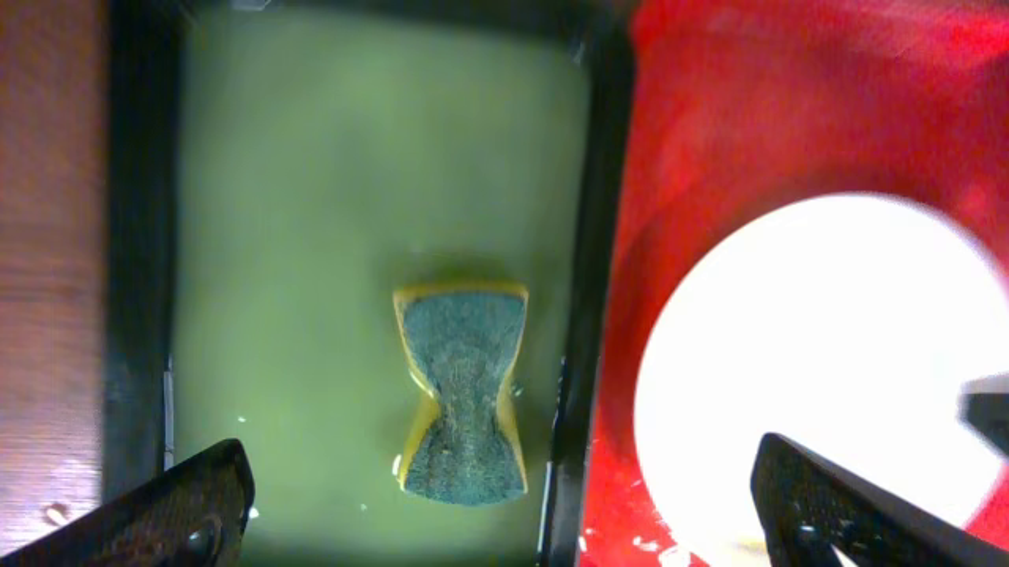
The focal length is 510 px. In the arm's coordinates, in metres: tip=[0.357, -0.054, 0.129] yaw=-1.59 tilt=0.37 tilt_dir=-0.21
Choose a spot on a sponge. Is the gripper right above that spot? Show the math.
Sponge: at (462, 392)
Where the gripper would land: (482, 338)
Offset right in the picture ~ -0.008 m
Offset up in the picture ~ -0.023 m
Picture right, in the arm's axes = (cos(yaw), sin(yaw)) = (cos(-1.59), sin(-1.59)) = (-0.019, -1.000)
Picture up, in the arm's axes = (-sin(yaw), cos(yaw)) = (1.000, -0.019)
Move = offset right * picture right + offset up * picture up = -0.008 * (-0.019, -1.000) + (-0.023) * (1.000, -0.019) = (-0.023, 0.008) m
New position = tip + move = (0.357, -0.054) + (-0.023, 0.008) = (0.334, -0.046) m
Length of the move = sqrt((-0.023)**2 + 0.008**2) = 0.024 m
Lined up (within 0.02 m)? 0.024 >= 0.02, so no
